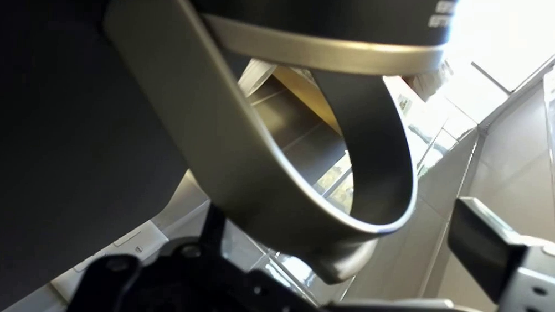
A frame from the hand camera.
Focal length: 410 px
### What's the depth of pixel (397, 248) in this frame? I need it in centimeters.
roughly 68.8 cm

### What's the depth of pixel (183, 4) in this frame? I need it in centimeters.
roughly 11.1 cm

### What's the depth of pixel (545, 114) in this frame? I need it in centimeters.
roughly 86.9 cm

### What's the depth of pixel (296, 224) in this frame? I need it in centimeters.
roughly 12.9 cm

